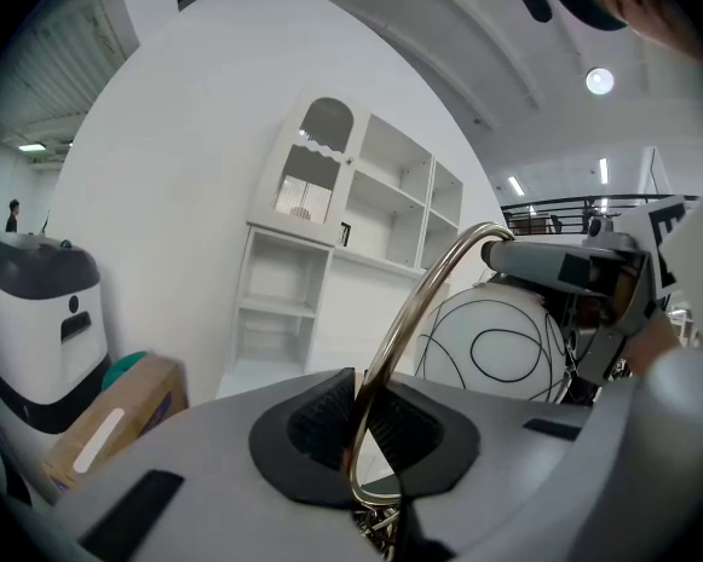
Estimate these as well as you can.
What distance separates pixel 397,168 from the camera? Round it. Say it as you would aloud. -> ninety-seven centimetres
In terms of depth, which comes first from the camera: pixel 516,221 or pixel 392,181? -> pixel 392,181
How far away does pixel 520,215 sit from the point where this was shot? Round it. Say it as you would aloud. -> three hundred twenty-nine centimetres
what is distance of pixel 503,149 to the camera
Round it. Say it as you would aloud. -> three hundred seventeen centimetres
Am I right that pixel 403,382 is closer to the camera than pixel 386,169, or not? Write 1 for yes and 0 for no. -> 1
